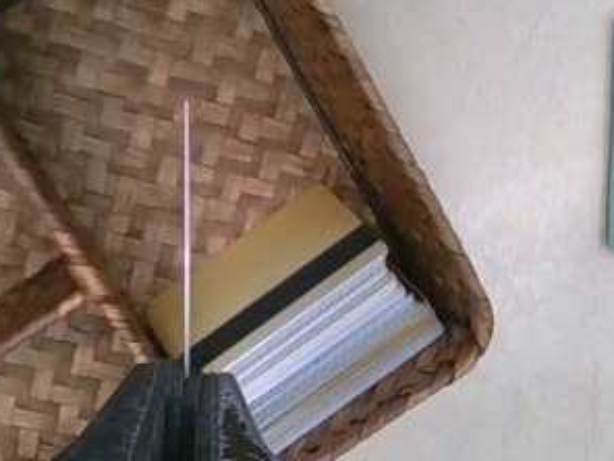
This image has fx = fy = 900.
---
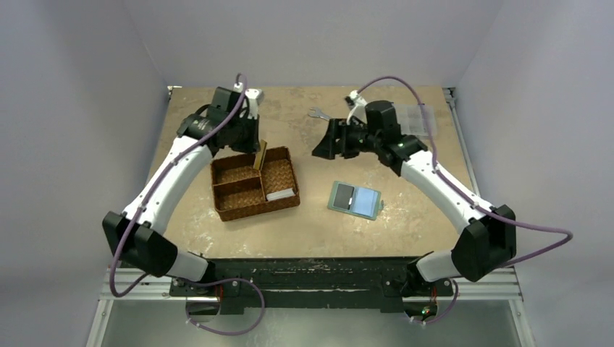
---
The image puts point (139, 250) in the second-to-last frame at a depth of 35.6 centimeters.
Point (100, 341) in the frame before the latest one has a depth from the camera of 35.8 centimeters.
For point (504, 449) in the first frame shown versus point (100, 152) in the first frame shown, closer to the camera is point (100, 152) in the first frame shown.
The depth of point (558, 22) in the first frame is 38.8 centimeters.
